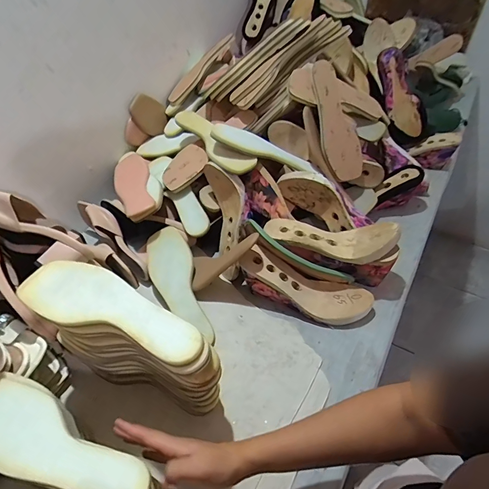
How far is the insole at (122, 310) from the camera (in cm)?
42.7
